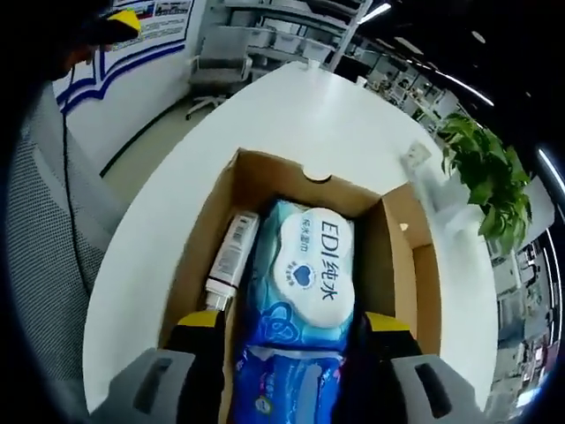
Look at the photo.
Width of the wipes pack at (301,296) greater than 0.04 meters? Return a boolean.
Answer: True
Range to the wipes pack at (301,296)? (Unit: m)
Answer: 0.131 meters.
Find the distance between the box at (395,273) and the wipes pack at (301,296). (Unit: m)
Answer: 0.081 meters.
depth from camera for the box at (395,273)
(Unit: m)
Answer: 0.138 meters.
